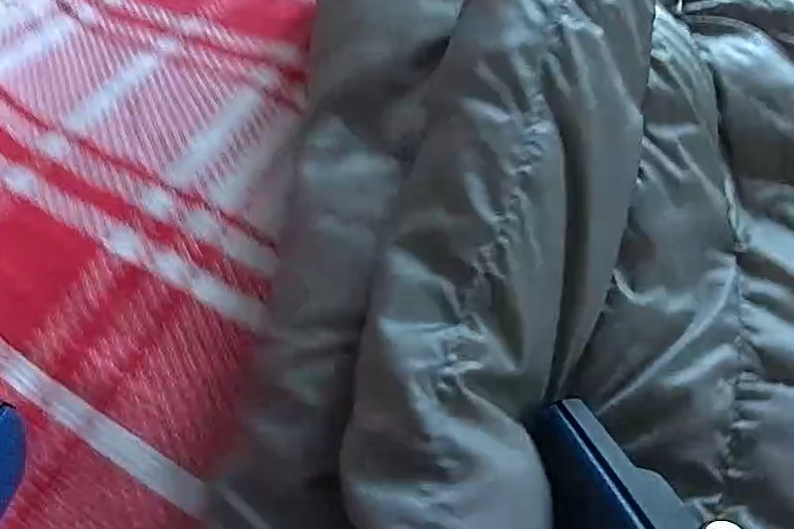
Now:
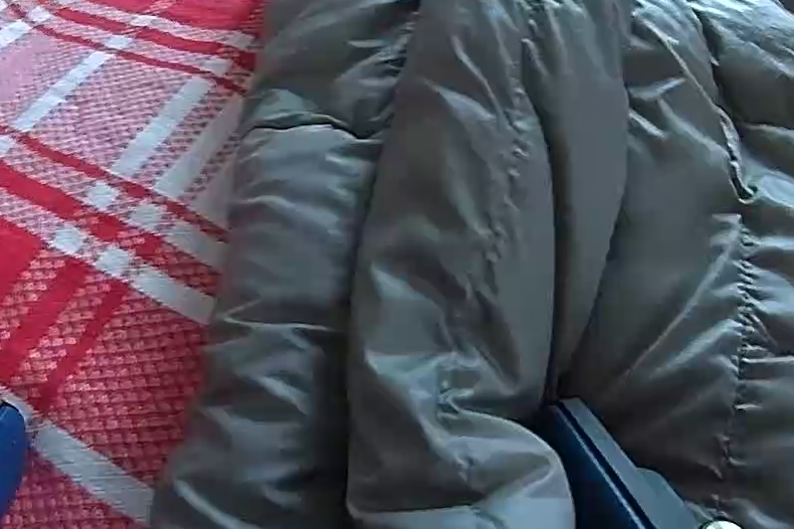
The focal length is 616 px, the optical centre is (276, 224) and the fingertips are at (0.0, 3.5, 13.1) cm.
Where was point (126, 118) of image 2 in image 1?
[179, 125]
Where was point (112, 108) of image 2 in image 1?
[165, 114]
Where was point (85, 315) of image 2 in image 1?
[143, 318]
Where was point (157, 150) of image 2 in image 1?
[211, 159]
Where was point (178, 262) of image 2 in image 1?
[233, 270]
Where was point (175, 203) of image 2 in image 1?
[230, 213]
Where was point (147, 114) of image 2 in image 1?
[200, 122]
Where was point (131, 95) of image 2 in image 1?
[183, 102]
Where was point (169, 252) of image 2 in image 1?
[224, 260]
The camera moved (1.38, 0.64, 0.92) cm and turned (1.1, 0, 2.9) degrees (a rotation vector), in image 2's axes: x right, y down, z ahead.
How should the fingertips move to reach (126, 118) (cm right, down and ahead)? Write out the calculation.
In image 1: (179, 125)
Lens distortion: small
Corrected for the turn = (179, 125) rotated by (-1.1, 0, -2.9) degrees = (175, 142)
Parallax in x = 175 - 126 = 49 px
Pixels from centre = 175 - 276 = -101 px
Depth = (focal length * move right - pixels from centre * move ahead) / parallax = (616 * 1.38 - (-101) * 0.92) / 49 = (850.08 - (-92.92)) / 49 = 943 / 49 = 19.2 cm
Right of the camera: about -4.8 cm
Down from the camera: about -3.4 cm
From the fingertips = (right, down, depth) - fingertips = (-4.8, -3.4, 19.2) - (0.0, 3.5, 13.1) = (-4.8, -6.9, 6.1) cm
If I closed now, would that point be between the fingertips? no
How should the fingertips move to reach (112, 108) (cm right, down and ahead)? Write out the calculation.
In image 1: (165, 114)
Lens distortion: too large to triangulate
Depth: about 18.9 cm
Right of the camera: about -5.2 cm
Down from the camera: about -3.7 cm
From the fingertips = (right, down, depth) - fingertips = (-5.2, -3.7, 18.9) - (0.0, 3.5, 13.1) = (-5.2, -7.2, 5.8) cm
If I closed now, would that point be between the fingertips? no
